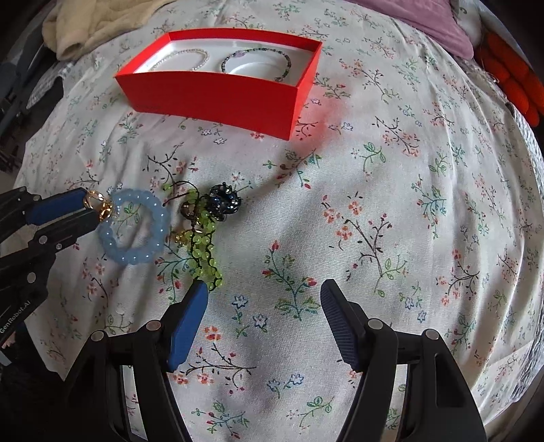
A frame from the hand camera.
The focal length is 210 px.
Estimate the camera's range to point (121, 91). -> 17.8cm.
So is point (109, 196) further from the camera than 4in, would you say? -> Yes.
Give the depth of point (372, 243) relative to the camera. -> 13.5cm.
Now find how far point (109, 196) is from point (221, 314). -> 14.6cm.
